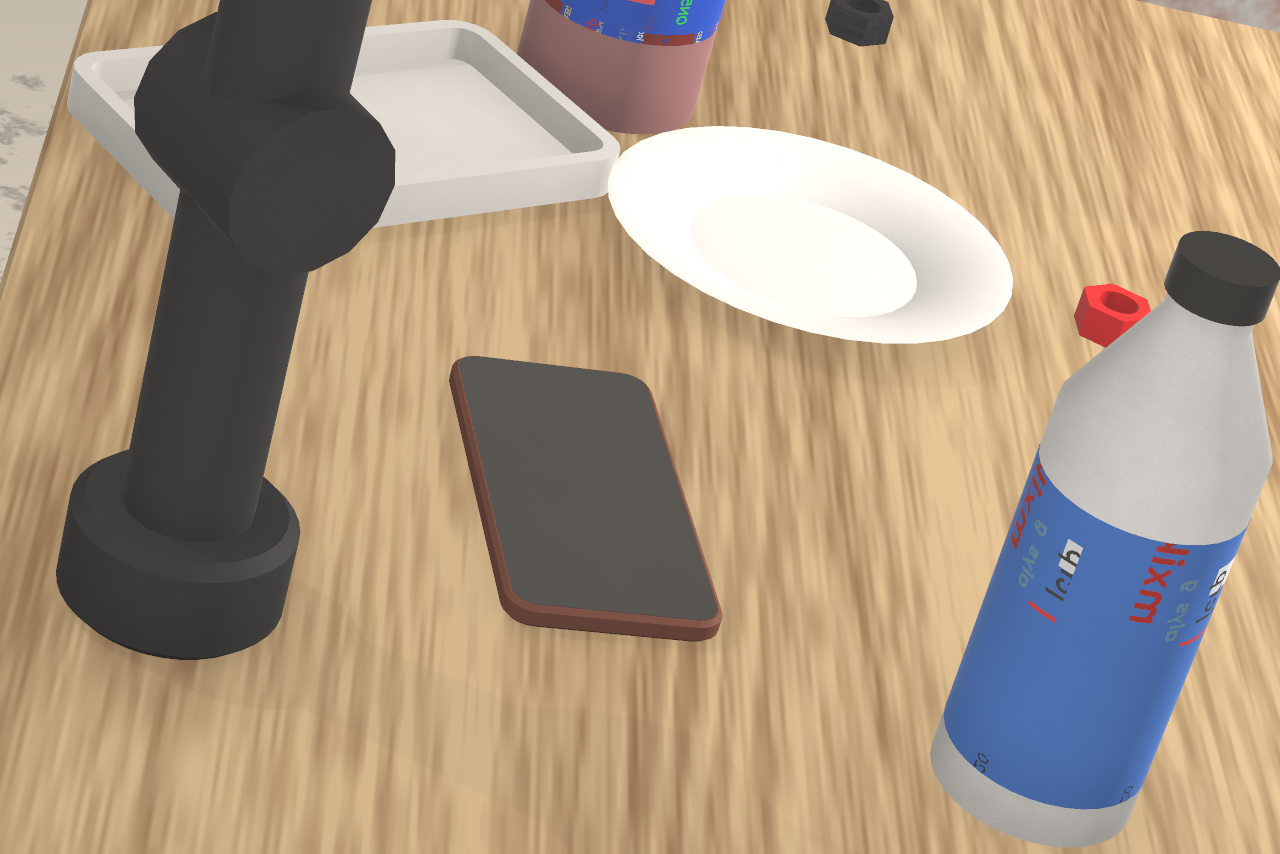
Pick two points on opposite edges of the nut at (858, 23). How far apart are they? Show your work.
Real size ≈ 2.8 cm
Edge pixels: (827, 23), (891, 23)
Size in pixels = 891 - 827 = 64 px
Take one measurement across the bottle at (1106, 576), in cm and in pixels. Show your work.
Real size ≈ 19.4 cm
Edge pixels: (1005, 832), (1240, 239)
Size in pixels = sqrt((1240 - 1005)^2 + (832 - 239)^2) = 638 px
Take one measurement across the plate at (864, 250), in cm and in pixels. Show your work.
Real size ≈ 15.9 cm
Edge pixels: (609, 177), (1011, 292)
Size in pixels = sqrt((1011 - 609)^2 + (292 - 177)^2) = 418 px
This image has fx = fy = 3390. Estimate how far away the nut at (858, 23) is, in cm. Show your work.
Distance from the camera = focal length * real size / size in pixels = 3390 * 2.8 / 64 = 148.3 cm
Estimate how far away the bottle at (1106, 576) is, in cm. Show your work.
Distance from the camera = focal length * real size / size in pixels = 3390 * 19.4 / 638 = 103.1 cm
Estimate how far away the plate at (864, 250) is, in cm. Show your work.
Distance from the camera = focal length * real size / size in pixels = 3390 * 15.9 / 418 = 128.9 cm
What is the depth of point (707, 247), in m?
1.282
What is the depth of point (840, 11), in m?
1.481
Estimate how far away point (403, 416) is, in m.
1.136
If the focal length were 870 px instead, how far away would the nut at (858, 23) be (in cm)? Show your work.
Distance from the camera = focal length * real size / size in pixels = 870 * 2.8 / 64 = 38.1 cm
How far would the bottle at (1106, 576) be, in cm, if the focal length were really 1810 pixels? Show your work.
Distance from the camera = focal length * real size / size in pixels = 1810 * 19.4 / 638 = 55.0 cm
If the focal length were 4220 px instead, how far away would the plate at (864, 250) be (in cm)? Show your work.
Distance from the camera = focal length * real size / size in pixels = 4220 * 15.9 / 418 = 160.5 cm
